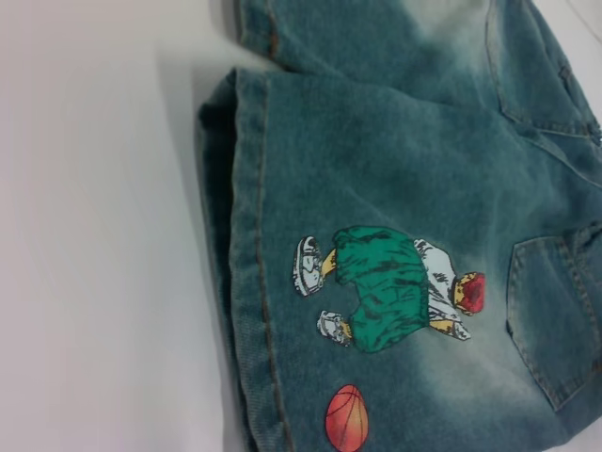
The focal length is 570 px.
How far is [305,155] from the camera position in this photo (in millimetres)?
246

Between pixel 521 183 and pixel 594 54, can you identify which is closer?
pixel 521 183

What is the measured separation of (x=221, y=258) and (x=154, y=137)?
0.048m

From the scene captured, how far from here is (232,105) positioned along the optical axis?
22.0cm

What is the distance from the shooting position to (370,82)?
0.997 feet

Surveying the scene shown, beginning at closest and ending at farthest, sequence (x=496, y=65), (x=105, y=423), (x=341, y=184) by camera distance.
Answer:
(x=105, y=423), (x=341, y=184), (x=496, y=65)

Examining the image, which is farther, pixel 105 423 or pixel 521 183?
pixel 521 183

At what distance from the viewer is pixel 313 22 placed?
0.275m

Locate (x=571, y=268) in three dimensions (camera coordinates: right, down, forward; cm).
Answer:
(22.1, 3.2, 46.2)

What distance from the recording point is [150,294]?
183 millimetres

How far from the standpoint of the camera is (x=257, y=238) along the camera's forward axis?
0.216m

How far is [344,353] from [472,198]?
5.29 inches

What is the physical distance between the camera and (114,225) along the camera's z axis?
17.9 centimetres

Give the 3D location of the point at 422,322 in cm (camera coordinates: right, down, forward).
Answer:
(6.3, 4.6, 28.2)

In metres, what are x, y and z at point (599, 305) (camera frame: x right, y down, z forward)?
(0.248, 0.063, 0.471)

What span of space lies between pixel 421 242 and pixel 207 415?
0.166 meters

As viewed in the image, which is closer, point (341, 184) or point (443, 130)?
point (341, 184)

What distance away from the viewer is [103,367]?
0.168m

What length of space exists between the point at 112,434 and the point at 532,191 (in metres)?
0.311

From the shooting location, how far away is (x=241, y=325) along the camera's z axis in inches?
8.05

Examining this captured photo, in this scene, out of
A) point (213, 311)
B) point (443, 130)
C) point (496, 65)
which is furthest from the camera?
point (496, 65)

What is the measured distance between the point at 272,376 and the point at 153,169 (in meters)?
0.086
